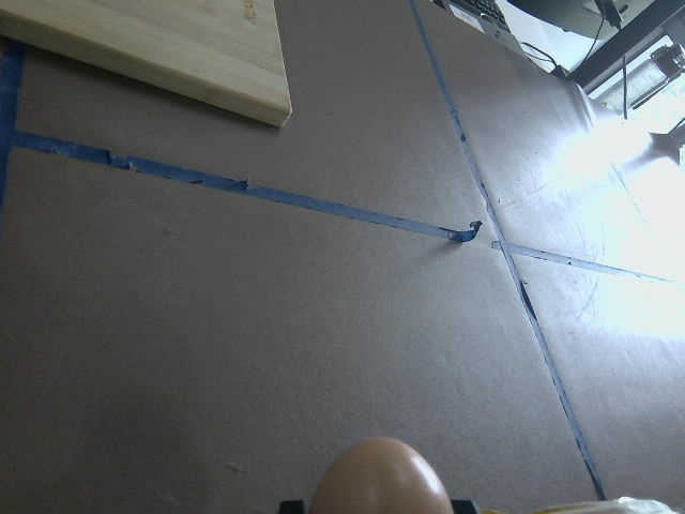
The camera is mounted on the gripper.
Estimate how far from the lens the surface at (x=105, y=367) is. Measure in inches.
The camera is 8.5 inches from the surface at (x=105, y=367).
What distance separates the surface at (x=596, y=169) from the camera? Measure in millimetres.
It's roughly 754 millimetres from the lens.
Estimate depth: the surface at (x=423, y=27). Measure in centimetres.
The surface at (x=423, y=27) sits about 62.5 centimetres away.
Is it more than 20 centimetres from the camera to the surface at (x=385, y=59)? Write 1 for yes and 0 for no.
1
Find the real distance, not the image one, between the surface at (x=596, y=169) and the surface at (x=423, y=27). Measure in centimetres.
Close to 34.8 centimetres.
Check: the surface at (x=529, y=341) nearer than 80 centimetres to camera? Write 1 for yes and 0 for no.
1
